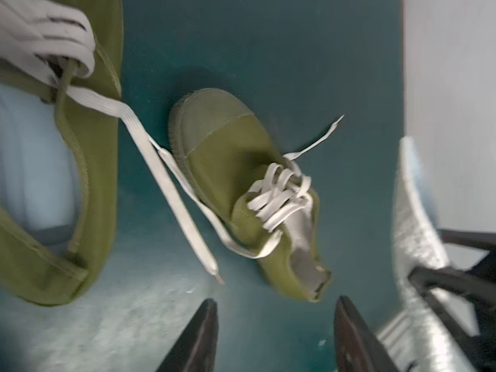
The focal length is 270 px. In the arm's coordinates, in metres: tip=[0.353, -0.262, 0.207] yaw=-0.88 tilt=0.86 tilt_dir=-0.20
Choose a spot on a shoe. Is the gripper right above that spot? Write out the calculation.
Shoe: at (252, 193)
Where the gripper would land: (127, 231)
Gap right in the image ≈ 0.094 m
Gap up in the image ≈ 0.030 m
Image right, in the arm's axes = (cos(yaw), sin(yaw)) = (cos(-0.88), sin(-0.88)) = (0.637, -0.771)
Image up, in the arm's axes = (-sin(yaw), cos(yaw)) = (0.771, 0.637)
Move = gap right * image right + gap up * image up = 0.094 * (0.637, -0.771) + 0.030 * (0.771, 0.637) = (0.083, -0.053) m
Target = tip + move = (0.353, -0.262) + (0.083, -0.053) = (0.436, -0.315) m
Length of the move = sqrt(0.083^2 + (-0.053)^2) = 0.098 m
Lined up (within 0.02 m)? 0.098 >= 0.02, so no
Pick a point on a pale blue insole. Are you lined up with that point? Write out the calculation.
Pale blue insole: at (28, 170)
Where the gripper would land: (127, 231)
Gap right in the image ≈ -0.066 m
Gap up in the image ≈ 0.049 m
Image right, in the arm's axes = (cos(yaw), sin(yaw)) = (cos(-0.88), sin(-0.88)) = (0.637, -0.771)
Image up, in the arm's axes = (-sin(yaw), cos(yaw)) = (0.771, 0.637)
Move = gap right * image right + gap up * image up = -0.066 * (0.637, -0.771) + 0.049 * (0.771, 0.637) = (-0.004, 0.082) m
Target = tip + move = (0.353, -0.262) + (-0.004, 0.082) = (0.349, -0.180) m
Length of the move = sqrt((-0.004)^2 + 0.082^2) = 0.082 m
Lined up (within 0.02 m)? 0.082 >= 0.02, so no
